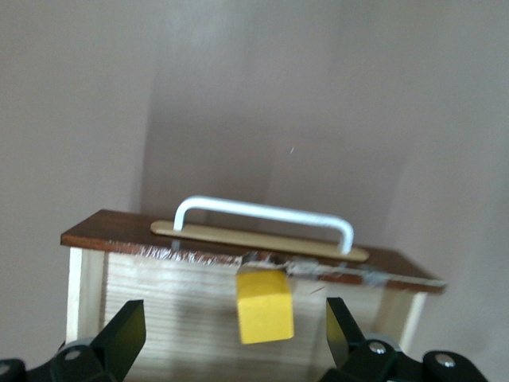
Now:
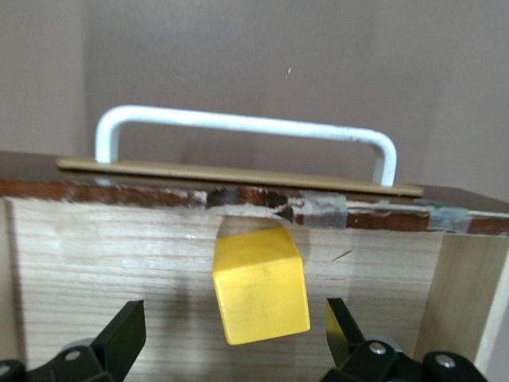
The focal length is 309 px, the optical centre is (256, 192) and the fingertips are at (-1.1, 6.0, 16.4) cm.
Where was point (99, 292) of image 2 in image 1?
[156, 304]
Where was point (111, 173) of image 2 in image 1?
[182, 238]
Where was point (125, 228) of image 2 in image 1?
[178, 263]
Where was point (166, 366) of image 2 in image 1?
[194, 357]
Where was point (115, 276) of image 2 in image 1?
[168, 294]
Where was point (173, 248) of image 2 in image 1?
[207, 278]
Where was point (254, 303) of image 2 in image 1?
[260, 319]
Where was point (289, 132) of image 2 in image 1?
[288, 219]
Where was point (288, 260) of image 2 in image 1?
[282, 295]
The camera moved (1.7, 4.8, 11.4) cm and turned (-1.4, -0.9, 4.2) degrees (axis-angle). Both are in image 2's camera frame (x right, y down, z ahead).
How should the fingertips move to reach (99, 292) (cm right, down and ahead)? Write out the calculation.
In image 1: (156, 304)
Lens distortion: small
Without the rotation = (156, 304) rotated by (1.4, 0.9, -4.2) degrees = (170, 302)
Parallax in x = 170 − 99 = 71 px
Pixels from centre = 170 − 256 = -86 px
Depth = (focal length × move right − pixels from centre × move ahead) ÷ parallax = (309 × 1.7 − (-86) × 11.4) ÷ 71 = (525.3 − (-980.4)) ÷ 71 = 1505.7 ÷ 71 = 21.2 cm
Right of the camera = (x − centre x) × depth ÷ focal length = (99 − 256) × 21.2 ÷ 309 = -10.8 cm
Down from the camera = (y − centre y) × depth ÷ focal length = (292 − 192) × 21.2 ÷ 309 = 6.9 cm
Offset = (right, down, depth) − fingertips = (-10.8, 6.9, 21.2) − (-1.1, 6.0, 16.4) = (-9.7, 0.9, 4.8) cm
Between the fingers? no
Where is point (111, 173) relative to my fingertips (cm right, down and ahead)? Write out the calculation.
In image 1: (182, 238)
Lens distortion: small
Without the rotation = (182, 238) rotated by (1.4, 0.9, -4.2) degrees = (191, 235)
Parallax in x = 191 − 111 = 80 px
Pixels from centre = 191 − 256 = -65 px
Depth = (focal length × move right − pixels from centre × move ahead) ÷ parallax = (309 × 1.7 − (-65) × 11.4) ÷ 80 = (525.3 − (-741)) ÷ 80 = 1266.3 ÷ 80 = 15.8 cm
Right of the camera = (x − centre x) × depth ÷ focal length = (111 − 256) × 15.8 ÷ 309 = -7.4 cm
Down from the camera = (y − centre y) × depth ÷ focal length = (173 − 192) × 15.8 ÷ 309 = -1.0 cm
Offset = (right, down, depth) − fingertips = (-7.4, -1.0, 15.8) − (-1.1, 6.0, 16.4) = (-6.3, -7.0, -0.6) cm
Between the fingers? no
